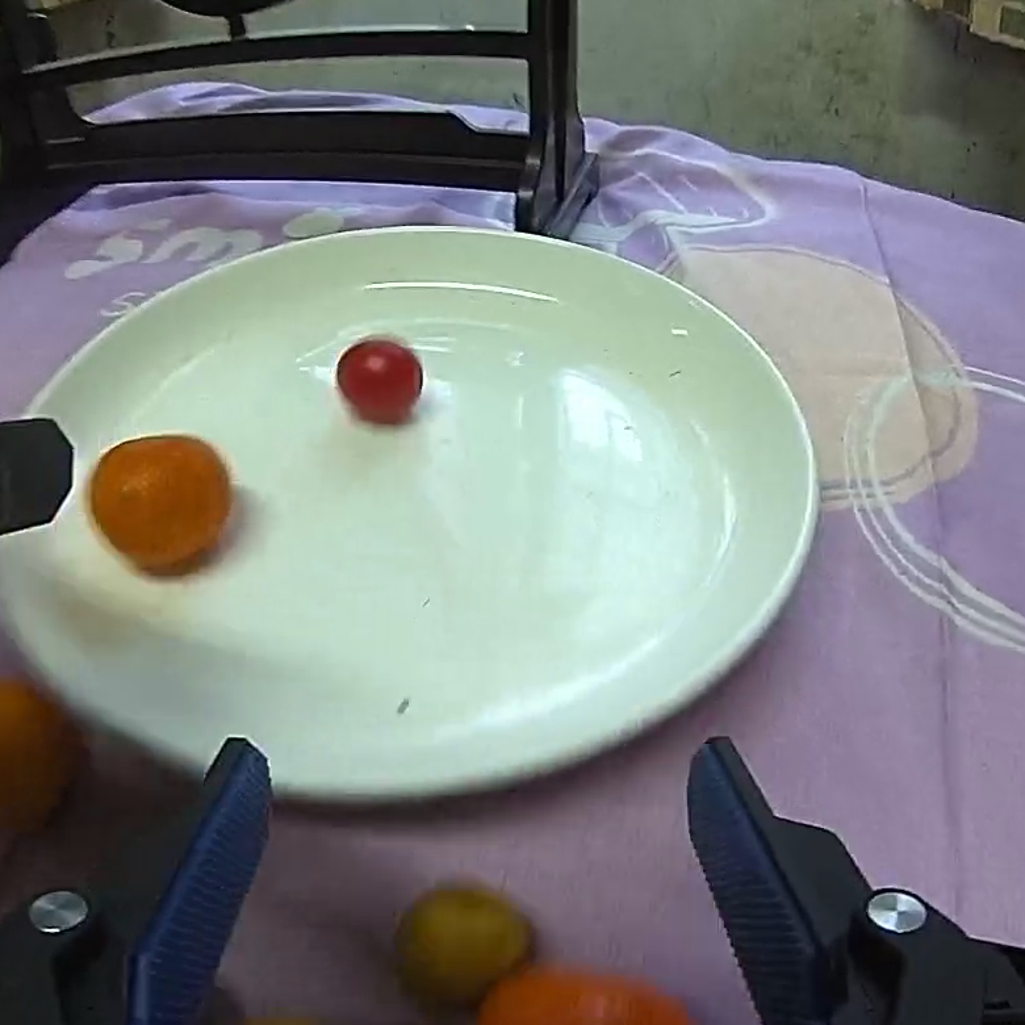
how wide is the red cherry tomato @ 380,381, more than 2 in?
No
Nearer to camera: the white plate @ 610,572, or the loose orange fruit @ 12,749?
The loose orange fruit
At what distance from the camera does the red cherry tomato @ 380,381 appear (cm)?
27 cm
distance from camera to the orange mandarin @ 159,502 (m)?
0.21 m
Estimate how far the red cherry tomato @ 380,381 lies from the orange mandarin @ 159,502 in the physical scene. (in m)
0.09 m
